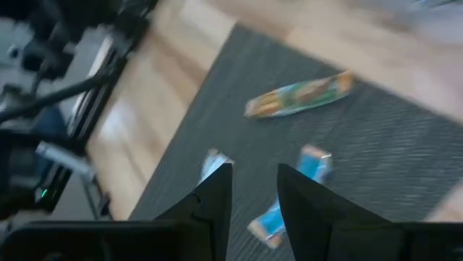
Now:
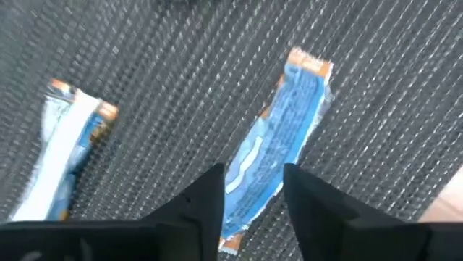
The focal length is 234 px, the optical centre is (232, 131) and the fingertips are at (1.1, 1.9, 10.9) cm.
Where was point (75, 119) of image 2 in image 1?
[216, 165]
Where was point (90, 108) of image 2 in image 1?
[223, 161]
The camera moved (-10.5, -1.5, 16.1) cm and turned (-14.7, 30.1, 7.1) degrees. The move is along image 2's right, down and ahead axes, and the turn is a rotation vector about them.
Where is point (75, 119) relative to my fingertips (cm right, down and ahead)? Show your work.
In image 1: (216, 165)
Lens distortion: small
With the camera's turn undone = (216, 165) rotated by (14.7, -30.1, -7.1) degrees = (76, 115)
Parallax in y = 115 - 119 = -4 px, too small to triangulate
Estimated depth ~ 15.5 cm
Right of the camera = (x - centre x) * depth / focal length = (75 - 232) * 15.5 / 234 = -10.4 cm
Down from the camera = (y - centre y) * depth / focal length = (119 - 131) * 15.5 / 234 = -0.8 cm
Offset = (right, down, depth) - fingertips = (-10.4, -0.8, 15.5) - (1.1, 1.9, 10.9) = (-11.5, -2.7, 4.6) cm
Would the fingertips close on that exact spot? no
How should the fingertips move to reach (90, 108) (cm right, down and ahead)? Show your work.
In image 1: (223, 161)
Lens distortion: small
With the camera's turn undone = (223, 161) rotated by (14.7, -30.1, -7.1) degrees = (84, 109)
Parallax in x = 84 - 90 = -6 px, too small to triangulate
Estimated depth ~ 15.6 cm
Right of the camera = (x - centre x) * depth / focal length = (90 - 232) * 15.6 / 234 = -9.5 cm
Down from the camera = (y - centre y) * depth / focal length = (108 - 131) * 15.6 / 234 = -1.5 cm
Offset = (right, down, depth) - fingertips = (-9.5, -1.5, 15.6) - (1.1, 1.9, 10.9) = (-10.6, -3.4, 4.7) cm
Would the fingertips close on that exact spot? no
